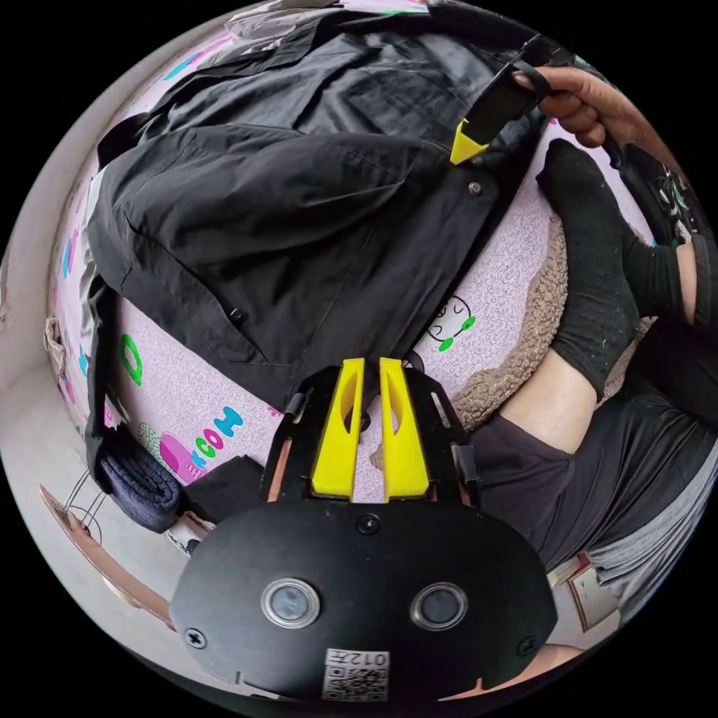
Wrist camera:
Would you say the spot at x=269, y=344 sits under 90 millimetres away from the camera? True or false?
false
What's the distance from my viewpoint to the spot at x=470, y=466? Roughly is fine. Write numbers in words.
sixty-six millimetres
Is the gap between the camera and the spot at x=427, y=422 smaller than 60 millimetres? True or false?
false
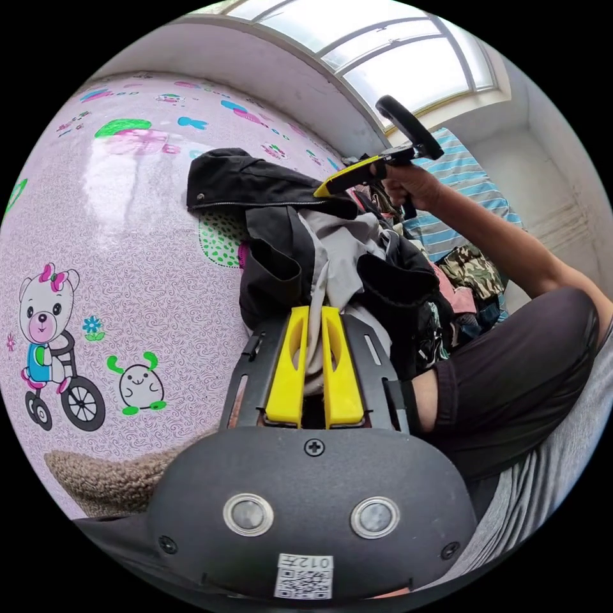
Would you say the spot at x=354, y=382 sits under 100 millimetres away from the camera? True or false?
true
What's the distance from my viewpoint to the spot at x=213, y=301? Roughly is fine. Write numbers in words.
two hundred thirty-three millimetres
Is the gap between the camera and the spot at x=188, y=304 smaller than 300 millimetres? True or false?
true
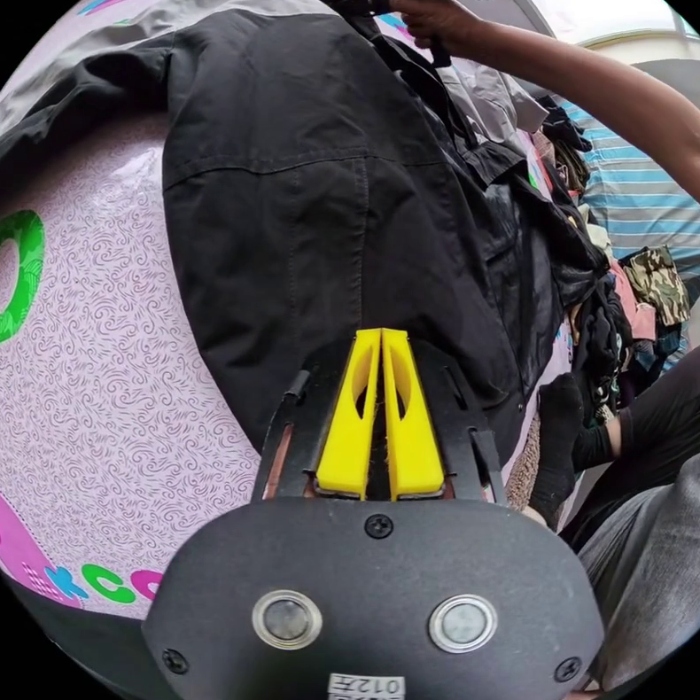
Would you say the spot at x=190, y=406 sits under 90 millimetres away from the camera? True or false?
false
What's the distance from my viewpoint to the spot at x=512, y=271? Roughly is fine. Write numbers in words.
three hundred twenty-six millimetres
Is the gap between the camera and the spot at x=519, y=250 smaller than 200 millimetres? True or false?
false
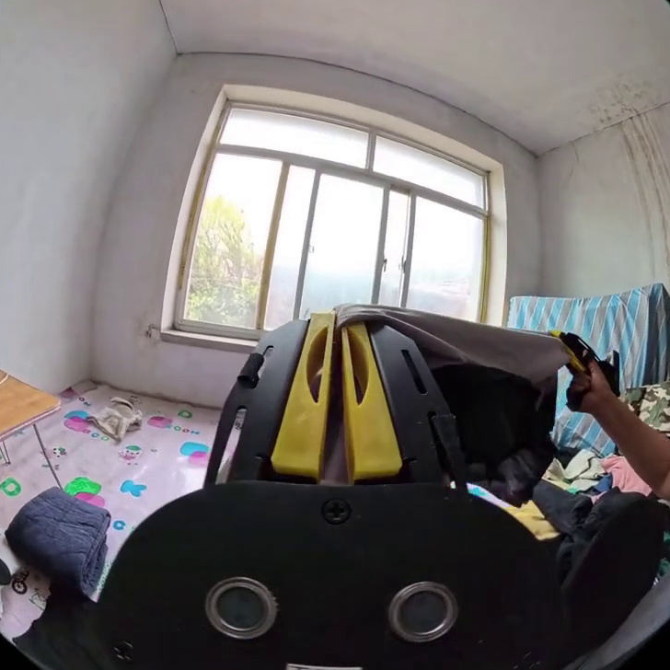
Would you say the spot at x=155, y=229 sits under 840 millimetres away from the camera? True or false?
false
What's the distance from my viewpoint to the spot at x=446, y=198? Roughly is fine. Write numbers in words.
two thousand eighty millimetres
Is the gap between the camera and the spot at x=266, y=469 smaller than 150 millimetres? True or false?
true
